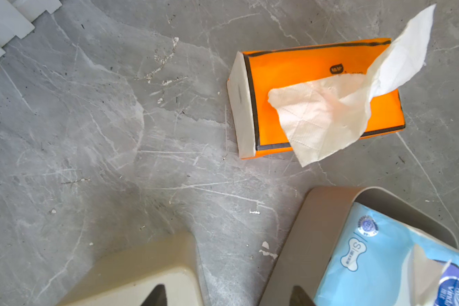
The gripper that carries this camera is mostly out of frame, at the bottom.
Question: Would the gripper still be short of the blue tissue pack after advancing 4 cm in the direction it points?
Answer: Yes.

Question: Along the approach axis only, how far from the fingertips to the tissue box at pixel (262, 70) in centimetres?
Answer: Around 14.9 cm.

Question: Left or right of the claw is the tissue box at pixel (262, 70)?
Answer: Right.

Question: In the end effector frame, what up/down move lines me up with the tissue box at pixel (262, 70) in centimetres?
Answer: 7.0 cm up.

